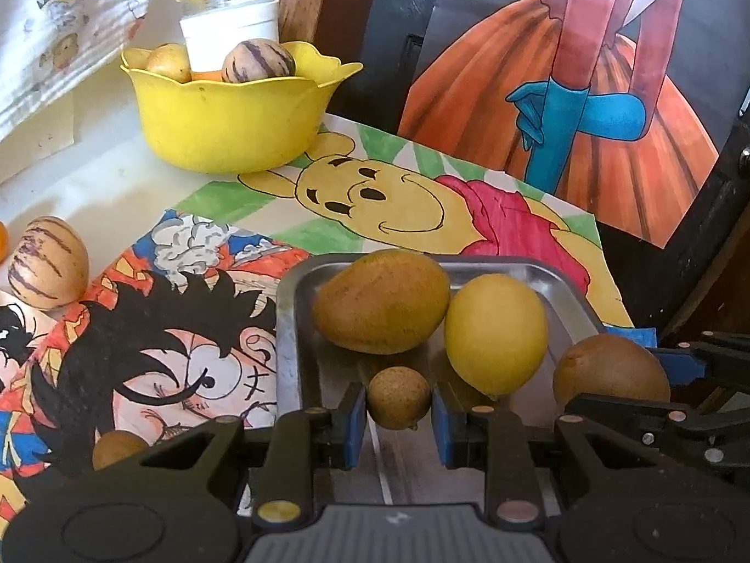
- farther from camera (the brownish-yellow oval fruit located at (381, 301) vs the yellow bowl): the yellow bowl
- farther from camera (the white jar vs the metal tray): the white jar
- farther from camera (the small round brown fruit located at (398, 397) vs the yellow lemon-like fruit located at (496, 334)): the yellow lemon-like fruit
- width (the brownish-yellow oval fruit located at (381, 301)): 6.7cm
